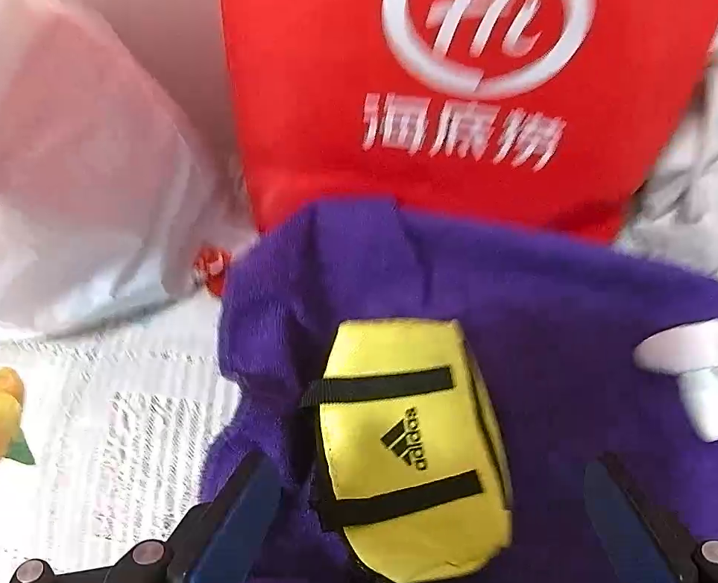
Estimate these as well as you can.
Checking: how far is the yellow pouch near (414, 453) from my camera right now (cm)? Round it. Answer in a sentence.
Answer: Its depth is about 17 cm.
What distance is the point at (704, 531) from the camera at (cm)? Round it. Tell me briefly.
Answer: About 17 cm.
Say the depth of the point at (263, 262). In cm, please. Round it. Answer in a sentence.
Answer: I'd say 22 cm.
Estimate the distance between the camera and the point at (329, 256). In cm, please. Round it. Tell me briefly.
Answer: Somewhere near 25 cm.
Depth estimate for the point at (418, 183), please. In cm, please. Round it. Answer in a sentence.
Answer: The depth is 25 cm.
Any idea how far the point at (704, 531) is from the yellow pouch near (414, 453) (cm)? Round it. Tell me briefly.
Answer: Somewhere around 17 cm.
Which has the lower depth value, the point at (307, 467) or the point at (251, 499)? Answer in a sentence.
Answer: The point at (251, 499) is in front.
